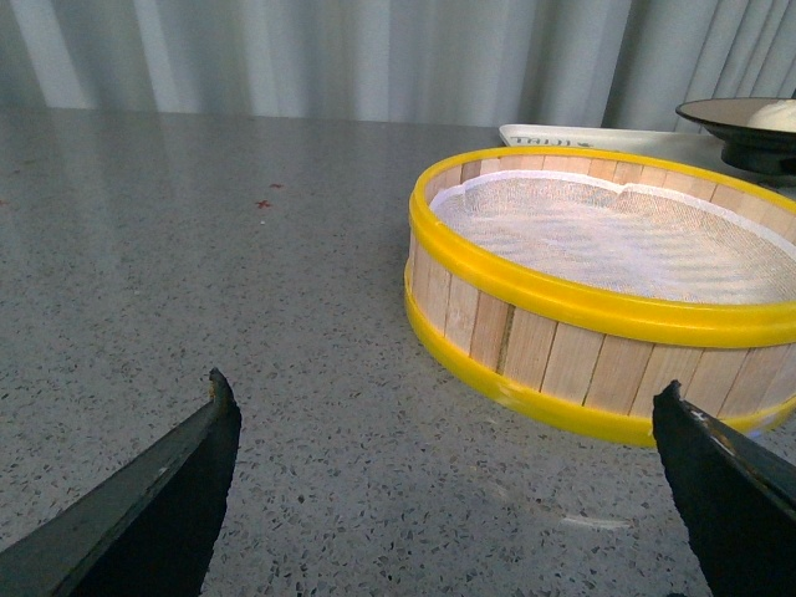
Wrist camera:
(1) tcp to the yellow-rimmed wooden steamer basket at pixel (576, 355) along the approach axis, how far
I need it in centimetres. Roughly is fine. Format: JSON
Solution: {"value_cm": 8}
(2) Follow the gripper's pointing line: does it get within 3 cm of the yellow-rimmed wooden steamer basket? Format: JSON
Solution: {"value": false}
